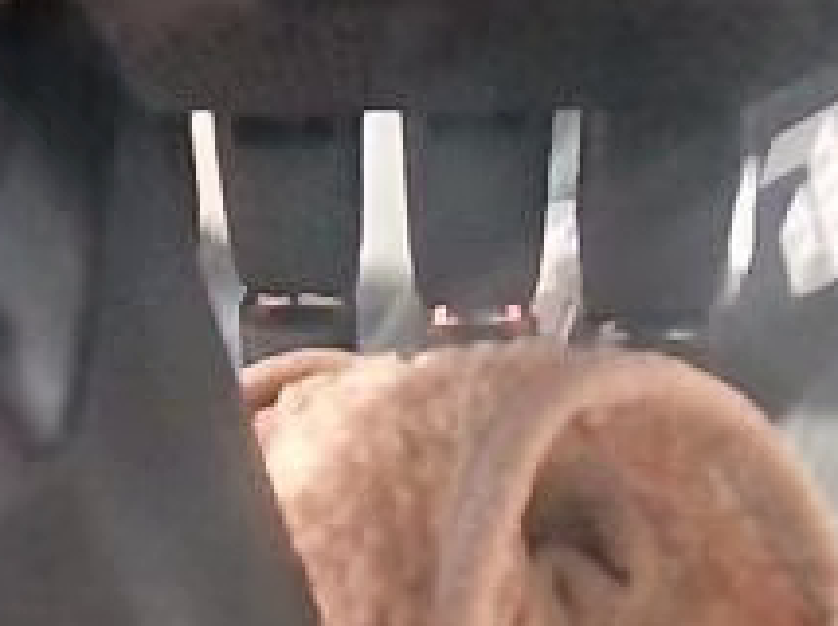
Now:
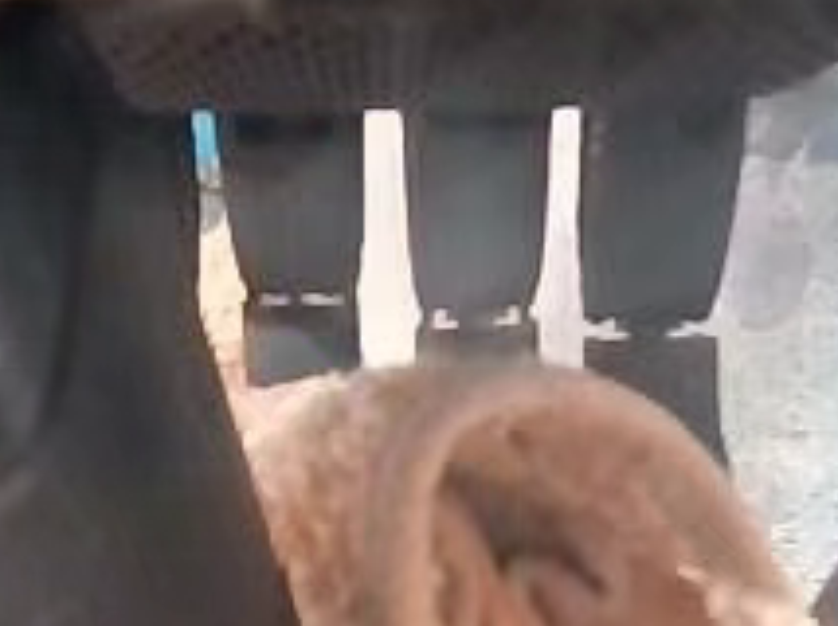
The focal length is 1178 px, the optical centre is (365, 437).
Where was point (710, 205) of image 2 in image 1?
on the gripper
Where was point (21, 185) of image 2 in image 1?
on the gripper
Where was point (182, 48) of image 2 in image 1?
on the gripper
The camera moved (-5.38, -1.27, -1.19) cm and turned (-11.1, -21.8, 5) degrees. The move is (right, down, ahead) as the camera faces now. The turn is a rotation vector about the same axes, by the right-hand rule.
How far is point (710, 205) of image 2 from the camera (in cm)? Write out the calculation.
Match in image 1: it moves with the camera, so can't triangulate
Depth ≈ 10.1 cm
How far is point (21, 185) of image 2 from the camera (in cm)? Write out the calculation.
Match in image 1: it moves with the camera, so can't triangulate
Depth ≈ 5.6 cm
